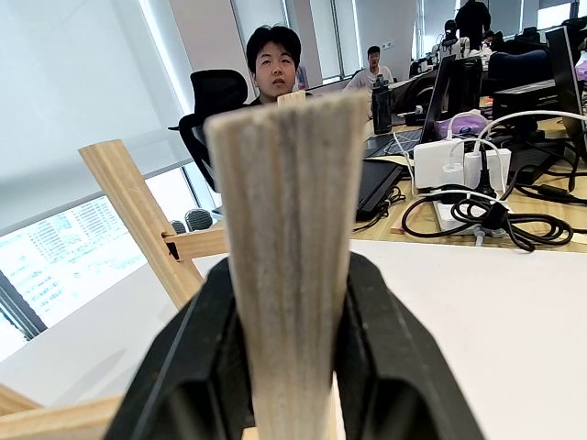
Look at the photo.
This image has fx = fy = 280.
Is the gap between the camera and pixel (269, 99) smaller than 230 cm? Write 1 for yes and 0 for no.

1

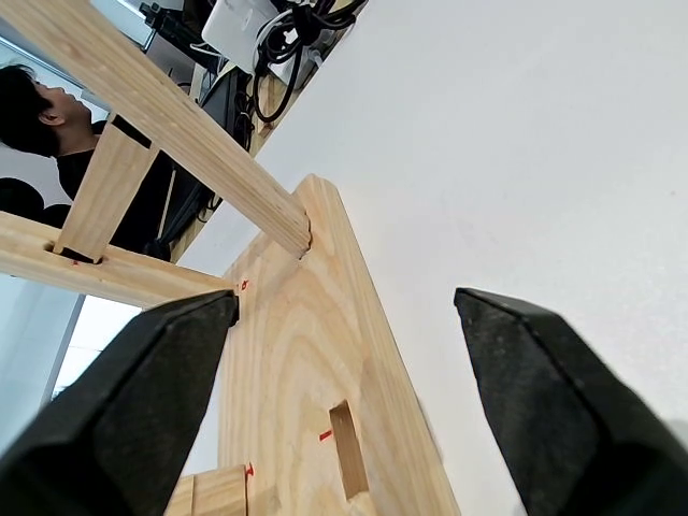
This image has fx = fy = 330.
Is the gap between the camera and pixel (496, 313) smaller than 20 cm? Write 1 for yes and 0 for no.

1

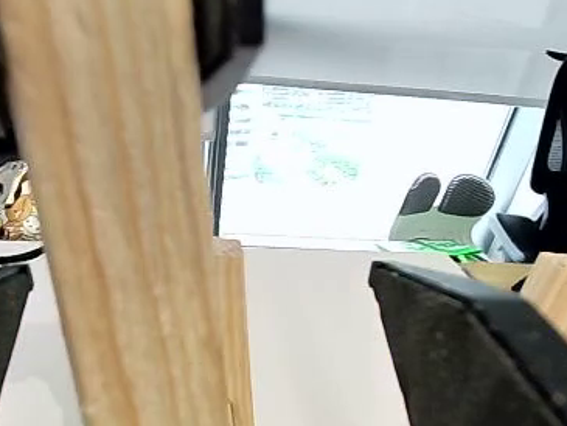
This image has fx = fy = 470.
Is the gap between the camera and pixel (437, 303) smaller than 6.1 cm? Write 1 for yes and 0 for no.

0

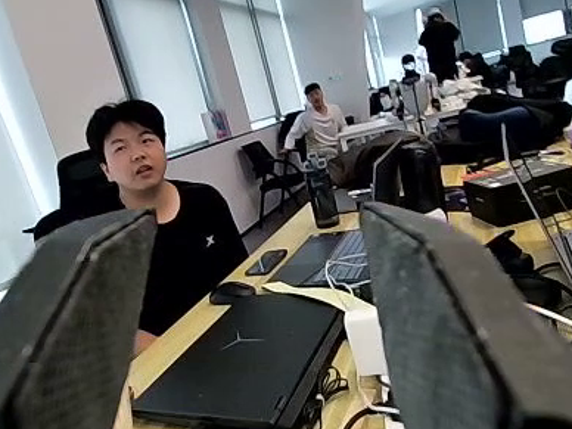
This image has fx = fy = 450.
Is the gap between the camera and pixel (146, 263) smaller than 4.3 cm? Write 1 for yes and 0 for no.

0

